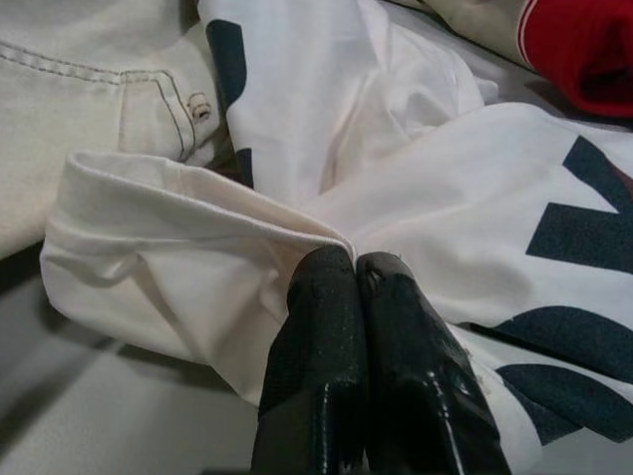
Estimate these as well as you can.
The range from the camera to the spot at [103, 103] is 14.2 cm.
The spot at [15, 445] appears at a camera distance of 11.0 cm.
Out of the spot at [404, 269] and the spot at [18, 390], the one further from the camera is the spot at [18, 390].
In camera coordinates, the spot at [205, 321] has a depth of 11.2 cm.
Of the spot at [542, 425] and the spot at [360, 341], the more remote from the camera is the spot at [542, 425].
